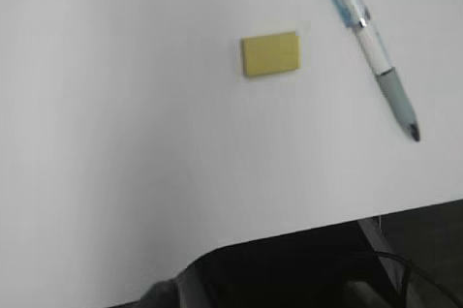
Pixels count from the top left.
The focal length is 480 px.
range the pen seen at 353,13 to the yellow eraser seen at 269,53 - 5.5 cm.
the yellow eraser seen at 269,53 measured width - 2.0 cm.
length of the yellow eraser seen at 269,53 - 3.2 cm.
